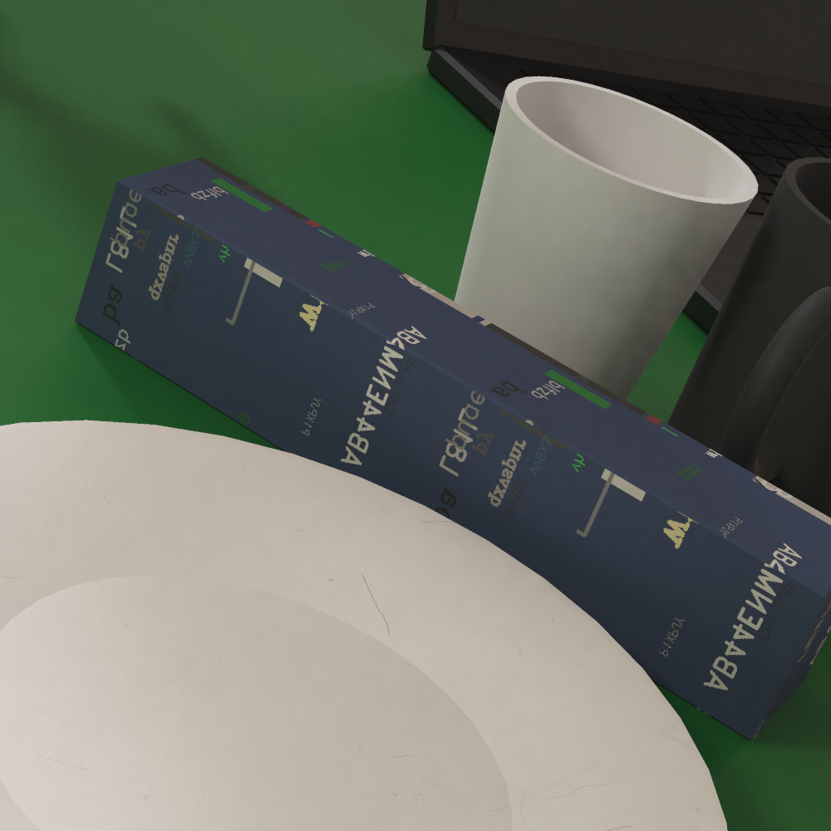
**Question:** How far is the cup at (x=596, y=227) from the mug at (x=744, y=331)? Measure in inches.
**Answer:** 2.3

**Question:** Which is the closer of the two, point (x=771, y=744) or the mug at (x=744, y=331)?
**Answer:** point (x=771, y=744)

**Question:** What distance separates point (x=704, y=757) from the camera? Measure in inches.
**Answer:** 18.3

**Question:** Distance from camera: which is greater, point (x=181, y=521) or point (x=107, y=317)?
**Answer:** point (x=107, y=317)

**Question:** Guess how far the cup at (x=596, y=227) is from the lens. Measure in inches.
**Answer:** 20.9

**Question:** Which is the closer of the two, point (x=400, y=261) or the box at (x=469, y=432)?
**Answer:** box at (x=469, y=432)

**Question:** Not the pixel distance, the real one: how far is the box at (x=469, y=432) from point (x=400, y=261)? Measure in inches.
**Answer:** 6.6

**Question:** Please give distance of point (x=771, y=744) from point (x=181, y=521). Measure in inches.
**Answer:** 5.7

